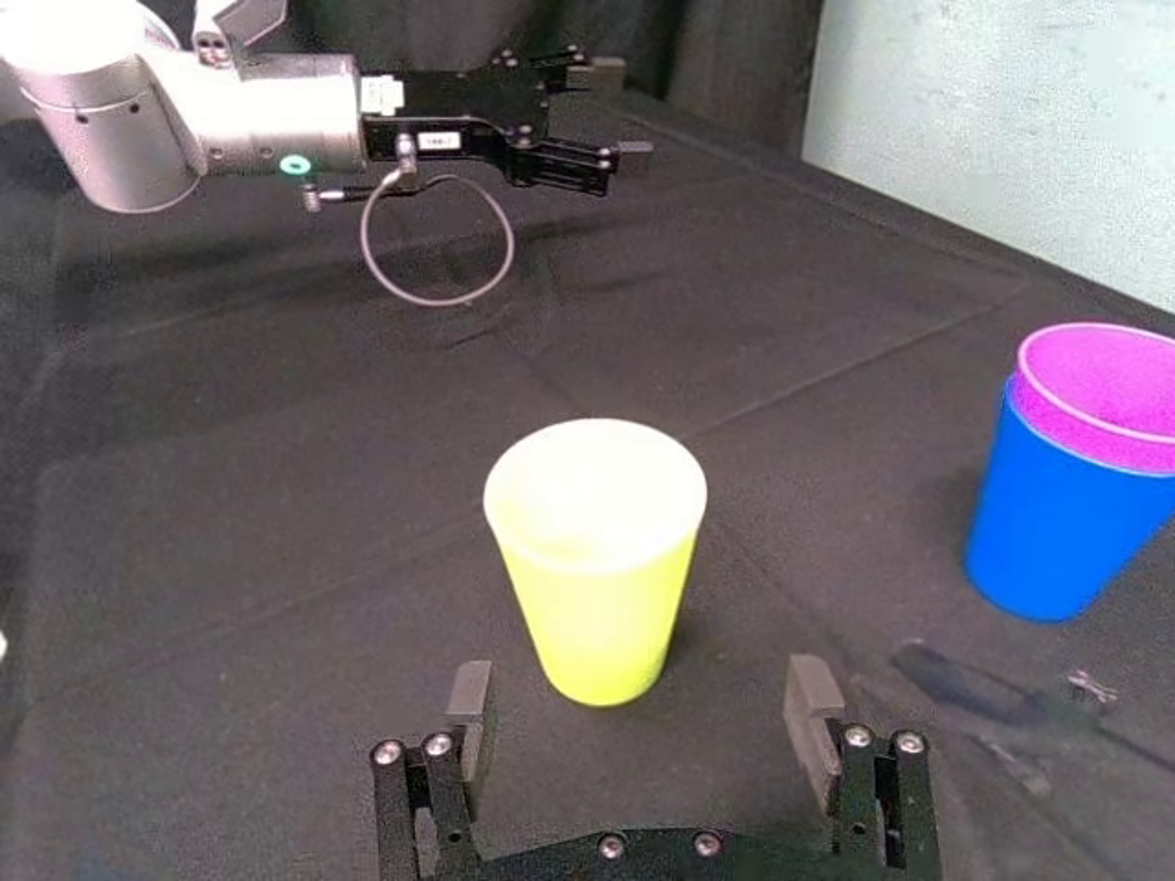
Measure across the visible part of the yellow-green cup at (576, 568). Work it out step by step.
Physical span ≈ 9.0 cm
Edges: (547, 679), (615, 421)
Span in the image = √((615 - 547)² + (679 - 421)²) = 267 px
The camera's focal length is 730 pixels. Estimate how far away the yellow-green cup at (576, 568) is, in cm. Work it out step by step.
Distance = focal length × physical span / span in the image = 730 × 9.0 / 267 = 24.6 cm
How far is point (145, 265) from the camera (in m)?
0.521
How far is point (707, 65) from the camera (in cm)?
85.2
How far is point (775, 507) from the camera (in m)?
0.316
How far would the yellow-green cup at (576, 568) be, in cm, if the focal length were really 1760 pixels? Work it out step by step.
Distance = focal length × physical span / span in the image = 1760 × 9.0 / 267 = 59.3 cm
